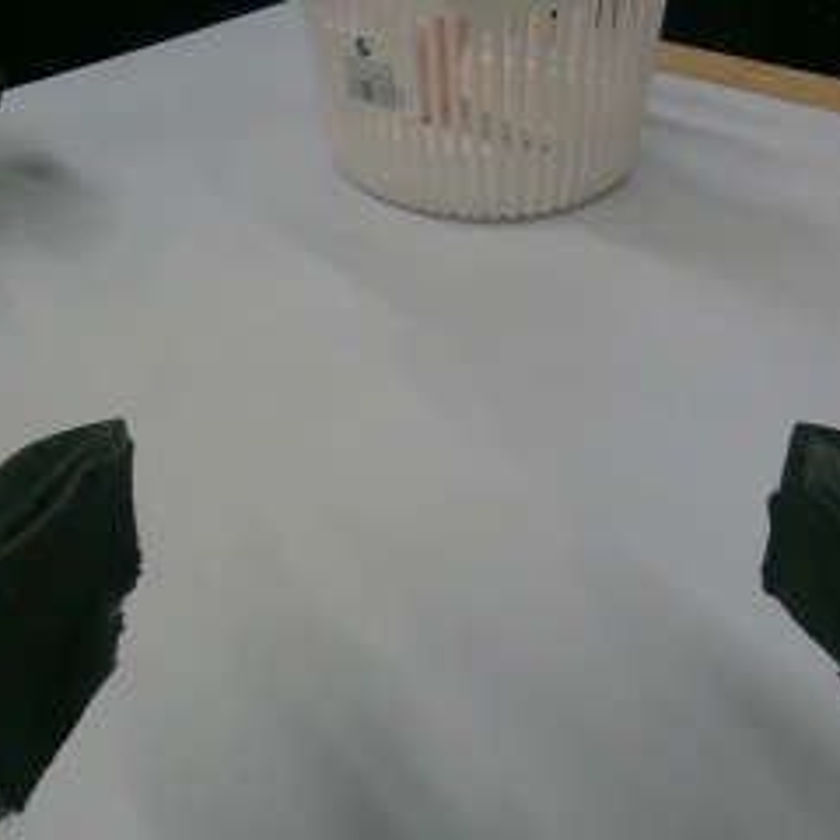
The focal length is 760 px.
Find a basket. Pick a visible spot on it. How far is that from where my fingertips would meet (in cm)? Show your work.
Where the fingertips would meet: at (433, 463), depth ≈ 11.2 cm
Basket: at (491, 92), depth ≈ 28.4 cm
Ahead = object depth − fingertip depth = 28.4 − 11.2 = 17.2 cm
Right of the fingertips ≈ 3.5 cm
Down from the fingertips ≈ -12.9 cm
Total distance = √(ahead² + right² + down²) = √(17.2² + 3.5² + (-12.9)²) = 21.8 cm
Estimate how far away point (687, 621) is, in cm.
17.7
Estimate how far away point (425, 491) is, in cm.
21.5
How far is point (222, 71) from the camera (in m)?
0.499
